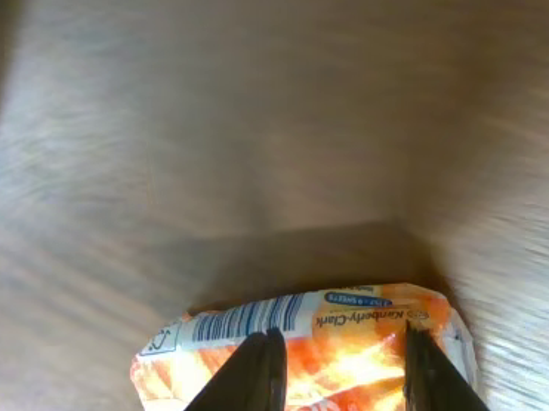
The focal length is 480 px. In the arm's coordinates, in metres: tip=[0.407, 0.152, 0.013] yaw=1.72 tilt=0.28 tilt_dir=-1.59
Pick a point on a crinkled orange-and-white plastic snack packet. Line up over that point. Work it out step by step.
Crinkled orange-and-white plastic snack packet: pixel (341, 325)
Going straight down, the gripper lands at: (334, 350)
Gap right in the picture ≈ 0.001 m
Gap up in the picture ≈ 0.004 m
Picture right, in the arm's axes = (cos(yaw), sin(yaw)) = (cos(1.72), sin(1.72)) = (-0.149, 0.989)
Picture up, in the arm's axes = (-sin(yaw), cos(yaw)) = (-0.989, -0.149)
Move = gap right × picture right + gap up × picture up = 0.001 × (-0.149, 0.989) + 0.004 × (-0.989, -0.149) = (-0.004, 0.000) m
New position = tip + move = (0.407, 0.152) + (-0.004, 0.000) = (0.403, 0.152) m
Distance to move = √((-0.004)² + 0.000²) = 0.004 m
Lined up already (within 0.02 m)? 0.004 < 0.02, so yes
